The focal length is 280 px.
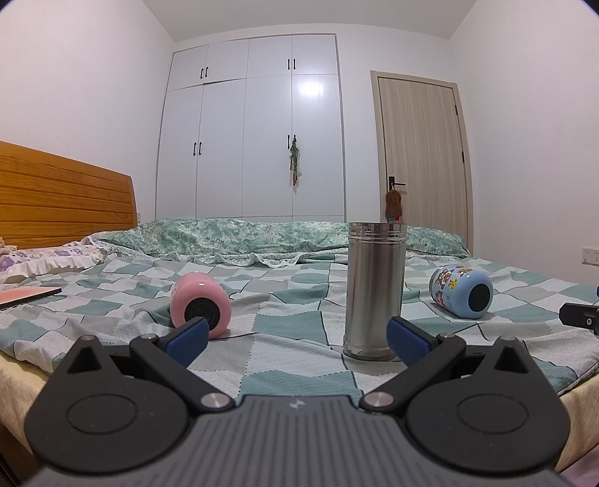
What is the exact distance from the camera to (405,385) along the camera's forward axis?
66 mm

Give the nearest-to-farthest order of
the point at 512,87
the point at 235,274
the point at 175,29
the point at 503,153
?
the point at 235,274 < the point at 512,87 < the point at 503,153 < the point at 175,29

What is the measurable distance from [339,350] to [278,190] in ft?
6.91

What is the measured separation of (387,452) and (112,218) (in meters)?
2.06

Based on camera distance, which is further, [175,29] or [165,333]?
[175,29]

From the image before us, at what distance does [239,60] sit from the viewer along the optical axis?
2243 mm

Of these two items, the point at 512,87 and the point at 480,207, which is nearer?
the point at 512,87

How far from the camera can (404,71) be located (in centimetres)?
218.3

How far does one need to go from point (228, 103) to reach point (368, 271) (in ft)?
8.30

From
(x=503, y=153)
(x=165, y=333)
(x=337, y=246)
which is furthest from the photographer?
(x=503, y=153)

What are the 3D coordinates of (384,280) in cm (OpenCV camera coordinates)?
(8.5, 3.1, 27.0)

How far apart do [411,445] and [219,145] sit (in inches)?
101.07

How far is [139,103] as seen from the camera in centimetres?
190.3

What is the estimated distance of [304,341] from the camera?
32.2 cm

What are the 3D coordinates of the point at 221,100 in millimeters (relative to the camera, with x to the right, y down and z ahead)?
(-720, -1386, 2281)

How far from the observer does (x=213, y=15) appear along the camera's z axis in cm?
193.5

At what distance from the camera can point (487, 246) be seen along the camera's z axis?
2047 mm

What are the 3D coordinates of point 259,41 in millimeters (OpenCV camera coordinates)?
(-398, -2070, 2219)

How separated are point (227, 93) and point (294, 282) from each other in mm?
2296

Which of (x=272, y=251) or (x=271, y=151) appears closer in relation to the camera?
(x=272, y=251)

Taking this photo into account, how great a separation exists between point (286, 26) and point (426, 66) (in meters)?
1.48

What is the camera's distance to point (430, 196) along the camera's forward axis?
2.26 m

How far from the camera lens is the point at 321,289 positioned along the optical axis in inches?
22.82
